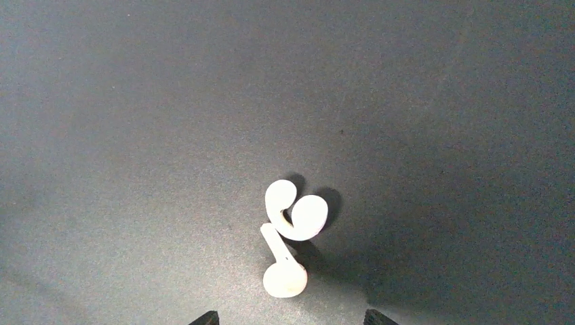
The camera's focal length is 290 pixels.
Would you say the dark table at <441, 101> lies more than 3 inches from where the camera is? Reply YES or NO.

YES

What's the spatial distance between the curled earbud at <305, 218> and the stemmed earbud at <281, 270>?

approximately 25 millimetres

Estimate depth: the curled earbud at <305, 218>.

approximately 120 millimetres

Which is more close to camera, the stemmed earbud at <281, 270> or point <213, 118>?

the stemmed earbud at <281, 270>

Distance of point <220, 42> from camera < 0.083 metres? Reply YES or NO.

NO

